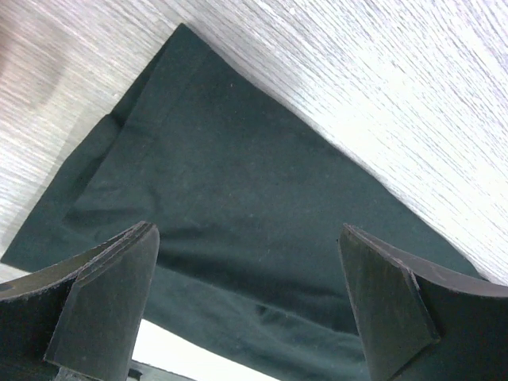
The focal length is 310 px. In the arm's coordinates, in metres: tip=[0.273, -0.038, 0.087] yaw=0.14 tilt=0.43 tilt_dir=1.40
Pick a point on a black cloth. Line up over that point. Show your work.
Black cloth: at (249, 196)
Spot straight below the gripper: (233, 171)
Offset right in the picture ≈ 0.010 m
Offset up in the picture ≈ -0.021 m
Picture right, in the arm's axes = (cos(yaw), sin(yaw)) = (cos(0.14), sin(0.14)) = (0.990, 0.140)
Picture up, in the arm's axes = (-sin(yaw), cos(yaw)) = (-0.140, 0.990)
Move = offset right × picture right + offset up × picture up = 0.010 × (0.990, 0.140) + (-0.021) × (-0.140, 0.990) = (0.013, -0.019) m
New position = tip + move = (0.273, -0.038) + (0.013, -0.019) = (0.286, -0.057) m
Length of the move = √(0.013² + (-0.019)²) = 0.023 m
Lined up already (within 0.02 m)? 0.023 ≥ 0.02, so no
